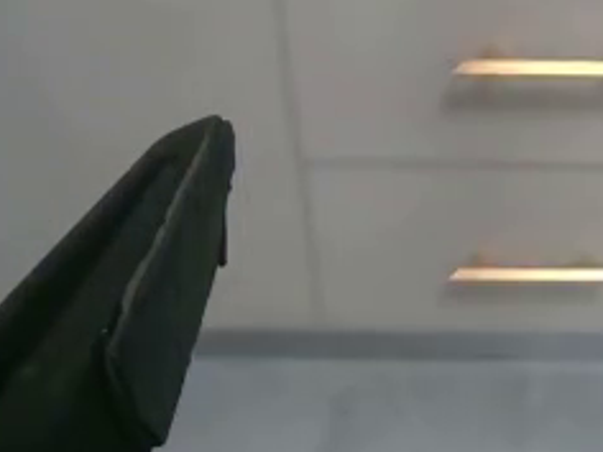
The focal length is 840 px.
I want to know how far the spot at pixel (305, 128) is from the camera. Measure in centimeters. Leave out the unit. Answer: 69.5
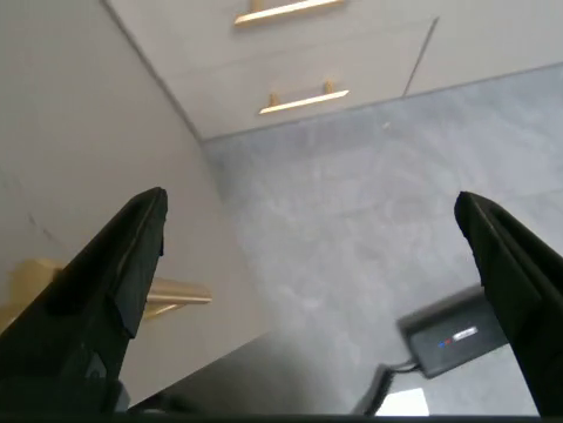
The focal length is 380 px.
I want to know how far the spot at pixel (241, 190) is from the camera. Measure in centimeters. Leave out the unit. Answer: 82.3
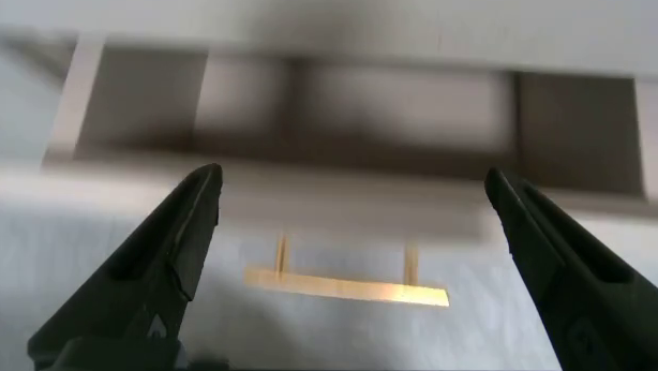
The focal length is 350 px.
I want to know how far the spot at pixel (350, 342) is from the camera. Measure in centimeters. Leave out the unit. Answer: 62.6
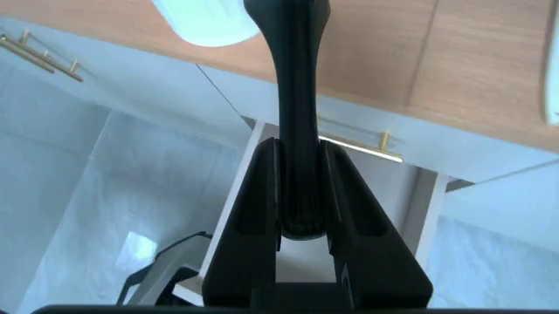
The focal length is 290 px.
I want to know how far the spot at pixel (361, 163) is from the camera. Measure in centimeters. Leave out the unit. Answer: 61.5
